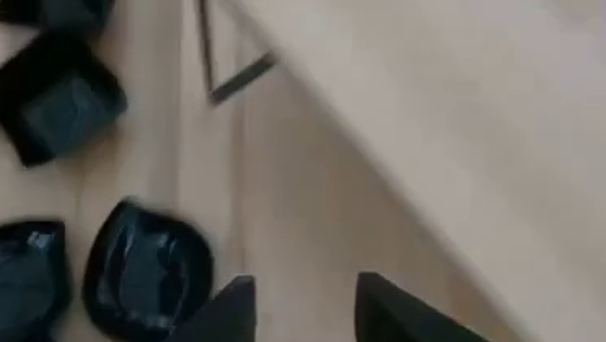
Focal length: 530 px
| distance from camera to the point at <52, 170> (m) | 0.37 |
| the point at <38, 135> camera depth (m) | 0.35 |
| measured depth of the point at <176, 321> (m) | 0.33 |
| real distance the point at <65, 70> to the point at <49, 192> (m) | 0.09 |
